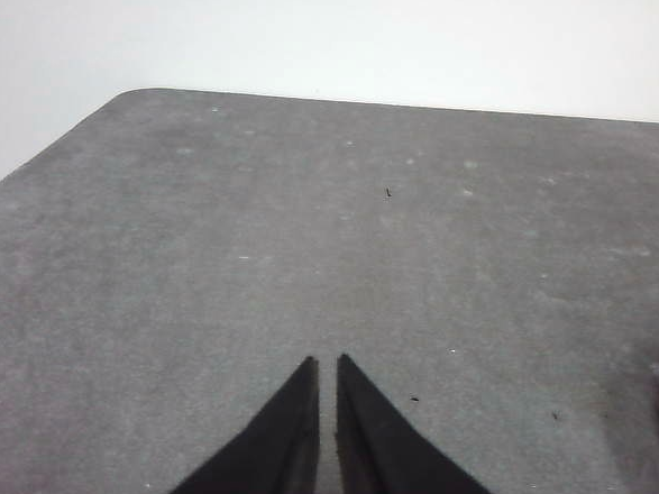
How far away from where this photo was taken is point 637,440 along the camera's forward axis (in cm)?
25.7

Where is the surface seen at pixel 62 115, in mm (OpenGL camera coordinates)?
(-371, 183, -712)

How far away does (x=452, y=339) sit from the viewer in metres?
0.311

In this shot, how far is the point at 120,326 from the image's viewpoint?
0.301 metres

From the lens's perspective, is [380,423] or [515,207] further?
[515,207]

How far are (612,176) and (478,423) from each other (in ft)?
1.289

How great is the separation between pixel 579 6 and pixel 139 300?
619mm

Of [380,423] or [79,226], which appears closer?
[380,423]

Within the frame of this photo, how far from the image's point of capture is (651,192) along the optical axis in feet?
1.680

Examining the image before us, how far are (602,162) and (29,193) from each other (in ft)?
1.889

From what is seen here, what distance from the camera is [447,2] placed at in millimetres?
627

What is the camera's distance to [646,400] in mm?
280

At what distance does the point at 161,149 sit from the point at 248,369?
0.322m

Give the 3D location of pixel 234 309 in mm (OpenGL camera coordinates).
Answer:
(-60, -39, -321)

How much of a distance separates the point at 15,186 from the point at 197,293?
0.738 ft

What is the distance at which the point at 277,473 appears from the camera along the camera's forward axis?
7.5cm

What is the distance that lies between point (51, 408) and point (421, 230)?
0.287 m

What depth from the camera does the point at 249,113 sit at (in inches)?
25.21

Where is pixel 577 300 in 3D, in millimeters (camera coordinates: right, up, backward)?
(171, -37, -353)

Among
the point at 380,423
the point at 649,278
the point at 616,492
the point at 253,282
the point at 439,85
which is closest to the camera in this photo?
the point at 380,423

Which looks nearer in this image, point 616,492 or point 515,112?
point 616,492

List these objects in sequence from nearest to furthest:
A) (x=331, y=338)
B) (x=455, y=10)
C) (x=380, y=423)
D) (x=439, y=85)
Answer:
(x=380, y=423) < (x=331, y=338) < (x=455, y=10) < (x=439, y=85)

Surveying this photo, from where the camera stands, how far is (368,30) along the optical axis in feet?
2.122
